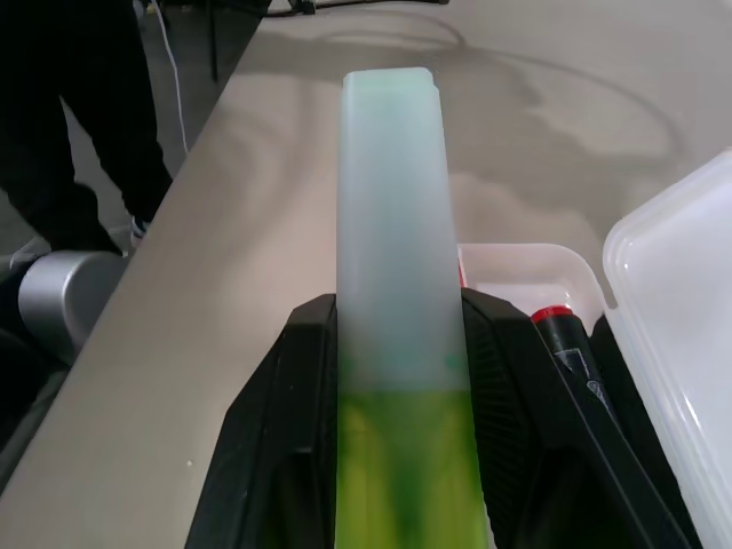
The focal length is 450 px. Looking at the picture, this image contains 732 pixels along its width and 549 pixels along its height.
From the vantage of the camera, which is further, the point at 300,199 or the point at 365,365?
the point at 300,199

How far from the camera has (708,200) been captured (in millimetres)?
137

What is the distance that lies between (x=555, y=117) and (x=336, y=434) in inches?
9.45

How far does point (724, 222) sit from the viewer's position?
0.432 feet

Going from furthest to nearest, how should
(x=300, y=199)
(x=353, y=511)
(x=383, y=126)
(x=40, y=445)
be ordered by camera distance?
1. (x=300, y=199)
2. (x=40, y=445)
3. (x=383, y=126)
4. (x=353, y=511)

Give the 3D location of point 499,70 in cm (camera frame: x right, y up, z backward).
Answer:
(9.0, 13.2, -29.0)

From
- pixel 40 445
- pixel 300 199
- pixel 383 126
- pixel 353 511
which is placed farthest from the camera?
pixel 300 199

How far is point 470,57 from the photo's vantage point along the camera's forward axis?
0.302 m

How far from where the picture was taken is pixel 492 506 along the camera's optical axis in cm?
7.1

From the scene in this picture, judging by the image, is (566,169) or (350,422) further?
(566,169)

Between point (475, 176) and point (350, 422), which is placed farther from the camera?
point (475, 176)

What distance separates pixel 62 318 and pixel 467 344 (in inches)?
12.51

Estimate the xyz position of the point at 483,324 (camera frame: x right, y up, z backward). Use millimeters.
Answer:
(21, -8, -76)

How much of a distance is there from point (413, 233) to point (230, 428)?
0.169 ft

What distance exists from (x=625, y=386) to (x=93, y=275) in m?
0.347

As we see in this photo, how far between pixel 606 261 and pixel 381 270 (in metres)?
0.109

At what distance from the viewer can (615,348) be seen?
149mm

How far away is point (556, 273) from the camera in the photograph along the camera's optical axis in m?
0.174

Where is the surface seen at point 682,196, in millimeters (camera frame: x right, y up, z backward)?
(104, 25, -144)

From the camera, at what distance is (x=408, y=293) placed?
0.088 meters

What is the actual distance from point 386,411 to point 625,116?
0.839 feet

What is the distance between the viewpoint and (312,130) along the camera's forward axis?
252 mm

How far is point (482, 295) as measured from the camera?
8.8 centimetres
